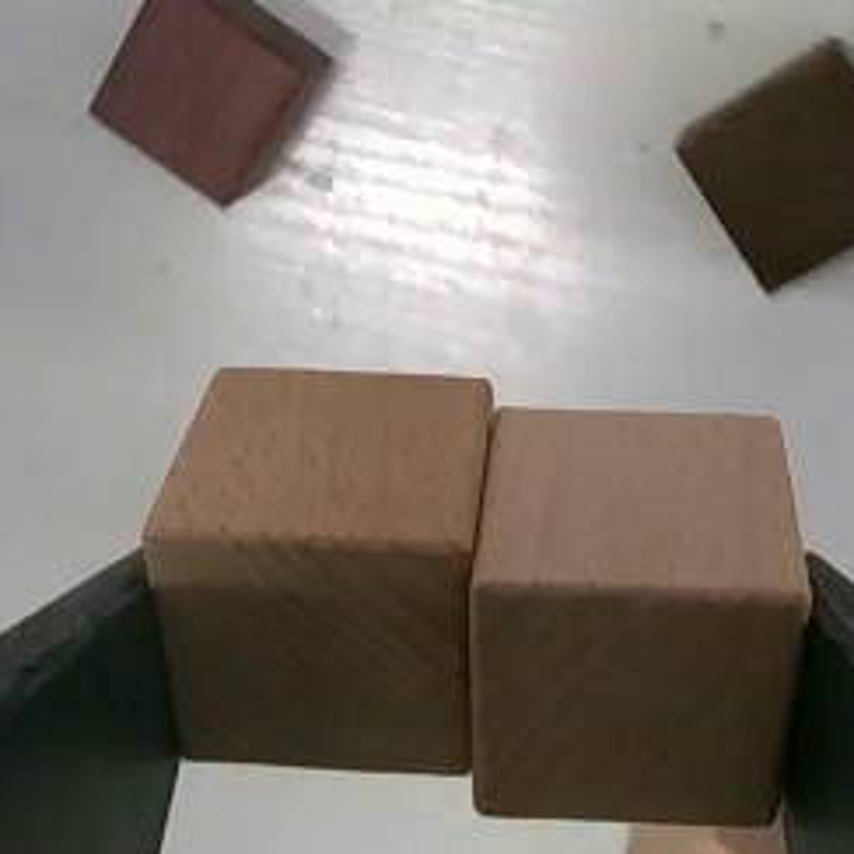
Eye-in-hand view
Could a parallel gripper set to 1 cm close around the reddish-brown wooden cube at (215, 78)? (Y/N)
N.
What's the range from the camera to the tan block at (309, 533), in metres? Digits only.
0.127
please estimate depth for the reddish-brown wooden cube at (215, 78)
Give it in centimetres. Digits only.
22.8
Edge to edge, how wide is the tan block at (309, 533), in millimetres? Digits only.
30
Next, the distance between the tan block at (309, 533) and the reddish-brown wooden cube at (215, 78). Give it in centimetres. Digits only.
12.5
